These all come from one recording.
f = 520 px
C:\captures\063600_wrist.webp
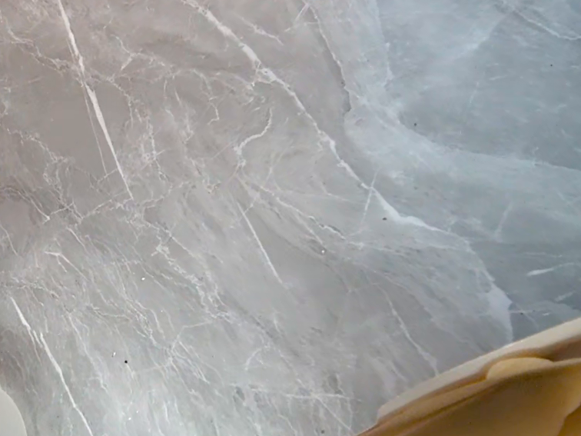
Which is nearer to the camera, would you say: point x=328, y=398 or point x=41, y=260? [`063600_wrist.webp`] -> Point x=328, y=398.
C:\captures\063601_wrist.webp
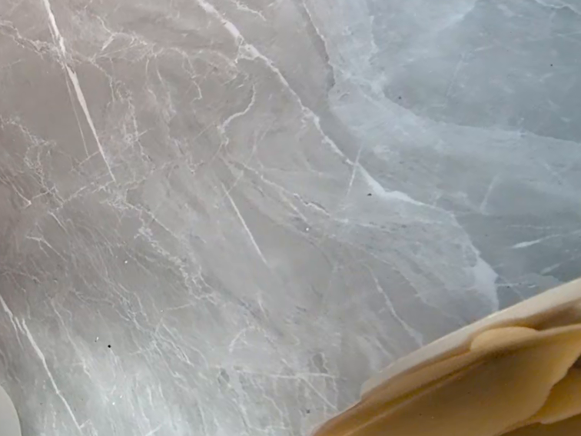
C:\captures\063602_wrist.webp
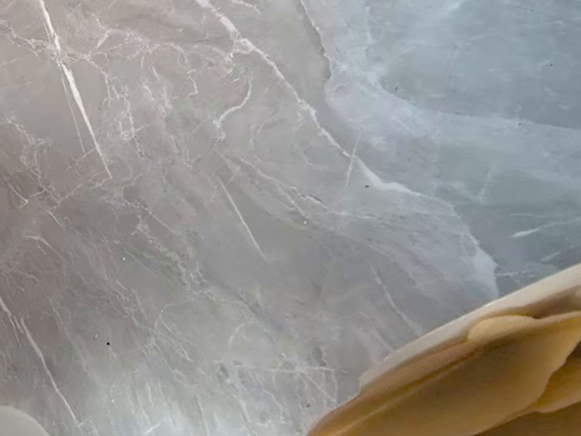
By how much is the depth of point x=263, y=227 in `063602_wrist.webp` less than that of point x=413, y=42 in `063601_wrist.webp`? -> 64 mm.
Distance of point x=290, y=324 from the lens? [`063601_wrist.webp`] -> 307 mm.
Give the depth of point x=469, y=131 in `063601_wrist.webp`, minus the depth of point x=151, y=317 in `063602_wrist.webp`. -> 51 mm.
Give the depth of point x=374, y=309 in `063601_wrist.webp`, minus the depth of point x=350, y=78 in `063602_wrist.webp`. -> -73 mm.
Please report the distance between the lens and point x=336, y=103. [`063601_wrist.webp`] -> 379 mm.
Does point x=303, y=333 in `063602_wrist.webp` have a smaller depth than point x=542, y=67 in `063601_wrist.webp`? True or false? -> True.
